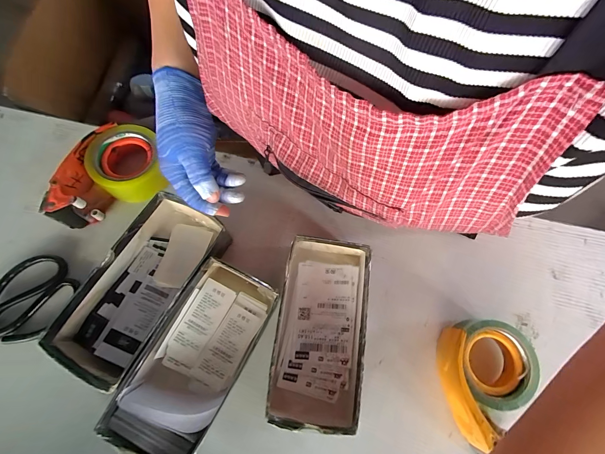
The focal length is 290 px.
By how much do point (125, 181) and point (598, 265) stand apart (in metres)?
0.709

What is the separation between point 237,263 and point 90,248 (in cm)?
20.8

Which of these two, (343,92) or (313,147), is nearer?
(343,92)

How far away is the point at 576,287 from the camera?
0.432 metres

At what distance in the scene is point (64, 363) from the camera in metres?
0.319

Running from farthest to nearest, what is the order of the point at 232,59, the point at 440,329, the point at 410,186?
the point at 440,329 > the point at 232,59 > the point at 410,186

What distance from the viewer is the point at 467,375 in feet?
1.097

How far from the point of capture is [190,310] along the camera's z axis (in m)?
0.369

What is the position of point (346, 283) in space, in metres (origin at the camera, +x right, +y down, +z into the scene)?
(0.061, 0.079, 0.405)

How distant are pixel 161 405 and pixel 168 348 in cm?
6.1

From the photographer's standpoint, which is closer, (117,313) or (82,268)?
(117,313)

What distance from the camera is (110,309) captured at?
14.76 inches

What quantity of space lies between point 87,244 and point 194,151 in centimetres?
24.3

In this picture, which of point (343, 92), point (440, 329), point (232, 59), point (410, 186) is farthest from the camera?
point (440, 329)

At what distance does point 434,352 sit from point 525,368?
0.099 metres

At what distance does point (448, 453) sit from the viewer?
34.8cm

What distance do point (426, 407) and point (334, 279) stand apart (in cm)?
19.6

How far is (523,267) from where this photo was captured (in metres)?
0.445

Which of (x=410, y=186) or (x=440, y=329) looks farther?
(x=440, y=329)

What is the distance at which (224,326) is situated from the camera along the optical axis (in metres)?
0.368

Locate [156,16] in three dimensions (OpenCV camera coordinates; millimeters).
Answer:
(-161, -233, 321)

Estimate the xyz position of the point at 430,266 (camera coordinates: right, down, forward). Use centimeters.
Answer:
(18.8, 5.8, 42.5)

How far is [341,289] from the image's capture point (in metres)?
0.404
